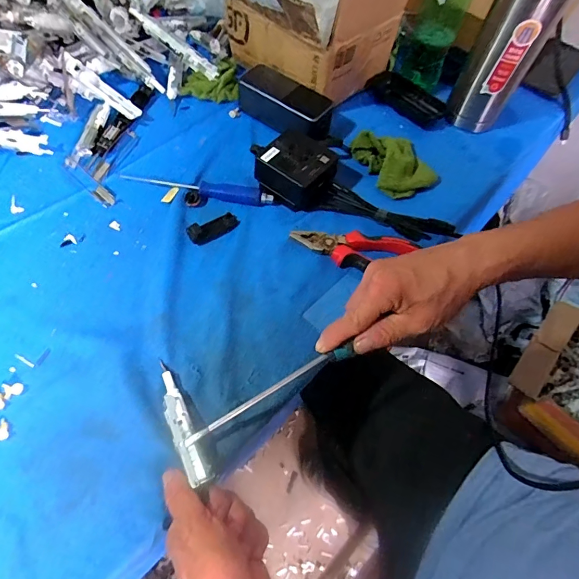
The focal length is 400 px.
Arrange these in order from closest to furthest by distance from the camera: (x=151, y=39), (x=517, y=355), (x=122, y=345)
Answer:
(x=122, y=345) < (x=151, y=39) < (x=517, y=355)

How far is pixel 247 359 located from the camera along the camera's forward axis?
15.64 inches

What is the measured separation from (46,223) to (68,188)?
52 mm

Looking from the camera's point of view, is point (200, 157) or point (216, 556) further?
point (200, 157)

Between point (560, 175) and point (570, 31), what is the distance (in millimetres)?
273

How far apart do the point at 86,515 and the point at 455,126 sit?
25.12 inches

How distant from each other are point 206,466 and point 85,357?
0.519ft

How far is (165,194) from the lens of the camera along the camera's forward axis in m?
0.482

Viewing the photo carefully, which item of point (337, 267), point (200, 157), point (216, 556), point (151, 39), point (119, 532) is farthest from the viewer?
point (151, 39)

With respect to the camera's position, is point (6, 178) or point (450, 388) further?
point (450, 388)

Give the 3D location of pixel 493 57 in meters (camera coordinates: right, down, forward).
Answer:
(0.255, -0.289, 0.499)

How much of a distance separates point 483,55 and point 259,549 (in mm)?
657

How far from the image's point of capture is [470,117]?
1.881 ft

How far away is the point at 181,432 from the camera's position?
34.3 cm

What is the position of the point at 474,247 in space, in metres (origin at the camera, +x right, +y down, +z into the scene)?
(0.153, -0.035, 0.331)

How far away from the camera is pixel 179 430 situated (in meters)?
0.344

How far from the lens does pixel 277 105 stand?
1.738 feet

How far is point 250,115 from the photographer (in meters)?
0.560

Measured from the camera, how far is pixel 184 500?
1.012ft

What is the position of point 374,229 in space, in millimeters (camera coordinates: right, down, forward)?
(102, -73, 485)

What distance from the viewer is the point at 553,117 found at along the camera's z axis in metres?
0.611

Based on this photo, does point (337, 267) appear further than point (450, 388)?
No

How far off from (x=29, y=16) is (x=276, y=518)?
3.205ft
